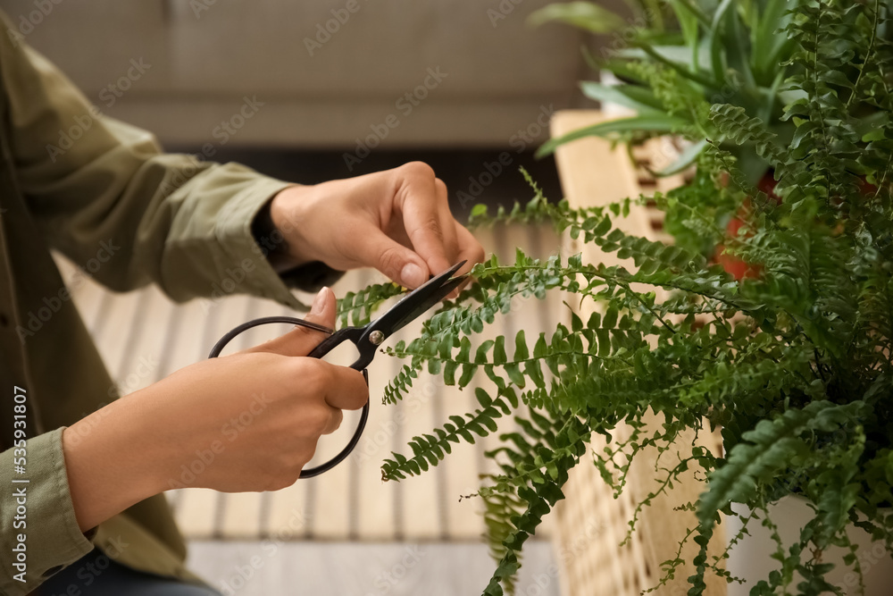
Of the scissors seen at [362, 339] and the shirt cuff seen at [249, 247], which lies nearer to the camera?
The scissors, it seems.
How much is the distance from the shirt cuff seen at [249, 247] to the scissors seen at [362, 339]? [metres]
Roughly 0.133 m in a straight line.
